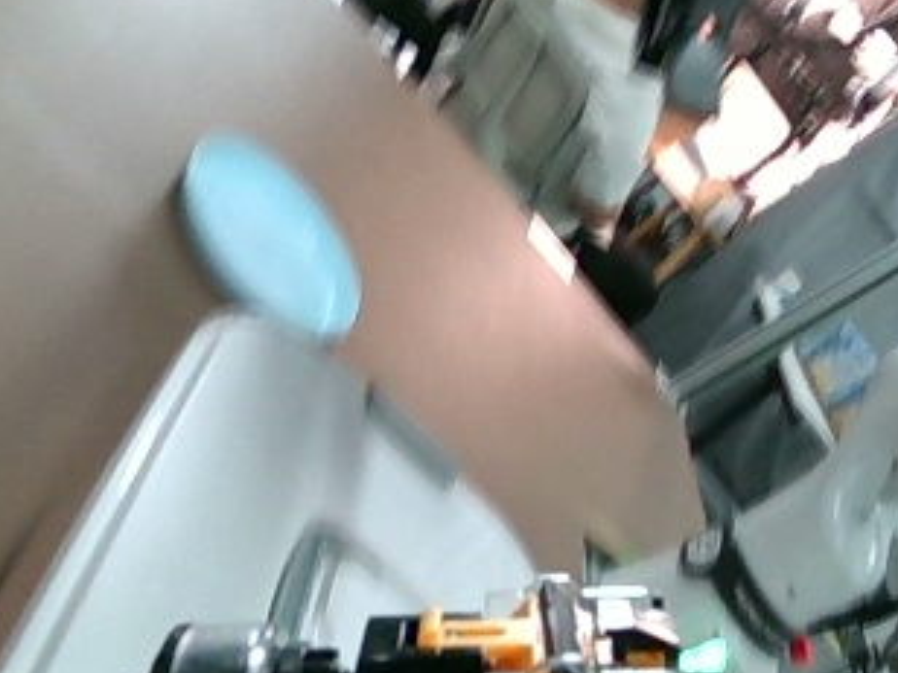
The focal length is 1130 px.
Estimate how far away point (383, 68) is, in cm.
146.6
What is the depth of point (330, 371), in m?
0.553
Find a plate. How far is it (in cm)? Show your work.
Location: (272, 249)
Edge pixels: (190, 155), (348, 331)
Span in the image = √((348 - 190)² + (331 - 155)²) = 237 px
Real span ≈ 18.5 cm
Distance = focal length × real span / span in the image = 1130 × 18.5 / 237 = 88.2 cm
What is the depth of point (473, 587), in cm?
54.9
